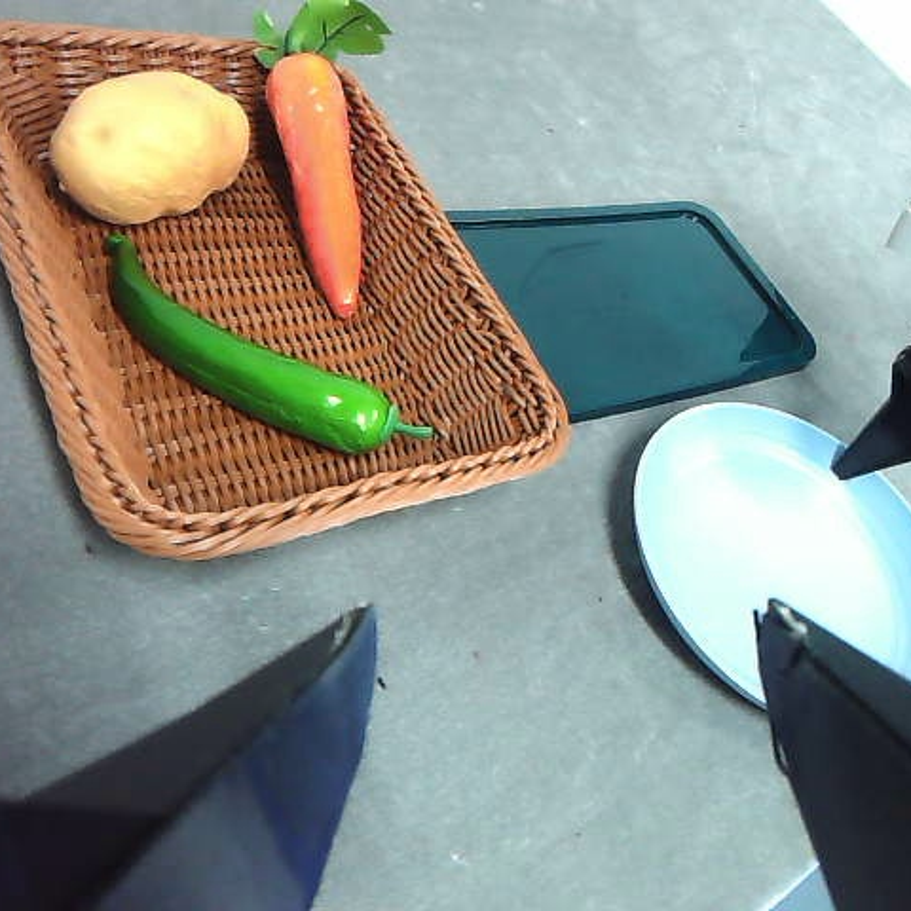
est. length of the potato = 9 centimeters
nearest to cam (the wicker basket|the dark green tray) = the wicker basket
nearest to cam (the glossy dark-green pepper|the blue plate) = the glossy dark-green pepper
